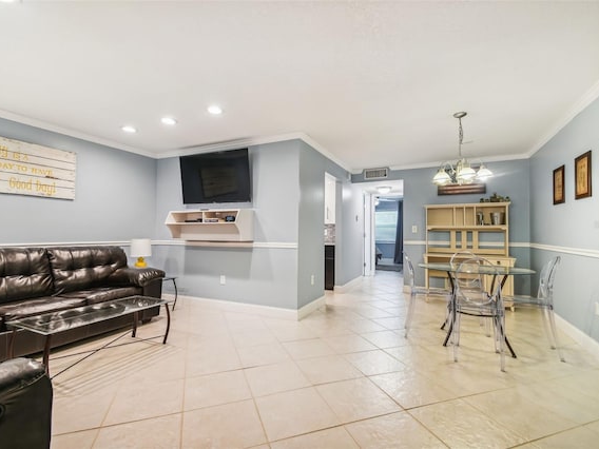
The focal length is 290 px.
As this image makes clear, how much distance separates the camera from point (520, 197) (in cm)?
471

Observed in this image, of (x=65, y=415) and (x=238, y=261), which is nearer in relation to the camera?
(x=65, y=415)

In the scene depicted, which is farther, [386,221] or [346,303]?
[386,221]

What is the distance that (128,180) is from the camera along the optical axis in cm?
436

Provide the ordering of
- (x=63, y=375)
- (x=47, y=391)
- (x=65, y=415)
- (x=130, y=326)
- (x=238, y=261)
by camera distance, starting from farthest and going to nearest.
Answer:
(x=238, y=261) > (x=130, y=326) > (x=63, y=375) > (x=65, y=415) > (x=47, y=391)

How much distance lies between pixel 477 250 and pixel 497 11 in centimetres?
406

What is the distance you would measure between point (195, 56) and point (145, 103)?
1133 millimetres

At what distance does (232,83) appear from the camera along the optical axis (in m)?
2.47

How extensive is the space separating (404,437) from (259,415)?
0.82m

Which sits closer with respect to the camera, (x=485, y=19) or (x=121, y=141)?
(x=485, y=19)

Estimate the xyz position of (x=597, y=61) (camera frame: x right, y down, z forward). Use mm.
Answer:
(2201, -1205, 2176)

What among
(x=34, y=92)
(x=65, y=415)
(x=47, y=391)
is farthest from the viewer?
(x=34, y=92)

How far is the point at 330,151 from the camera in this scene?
4.56 m

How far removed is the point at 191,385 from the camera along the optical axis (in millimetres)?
2063

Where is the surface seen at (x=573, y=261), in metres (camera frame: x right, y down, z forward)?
(2.85, 0.39, 3.07)

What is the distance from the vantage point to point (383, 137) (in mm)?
3886

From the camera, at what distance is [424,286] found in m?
5.19

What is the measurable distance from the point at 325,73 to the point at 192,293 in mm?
3573

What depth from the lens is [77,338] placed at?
268 centimetres

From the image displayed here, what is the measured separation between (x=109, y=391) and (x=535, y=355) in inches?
139

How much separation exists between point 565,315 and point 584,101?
225cm

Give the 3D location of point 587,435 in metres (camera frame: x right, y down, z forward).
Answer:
(1.59, 1.16, 1.62)

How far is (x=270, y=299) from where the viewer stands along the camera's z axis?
382cm
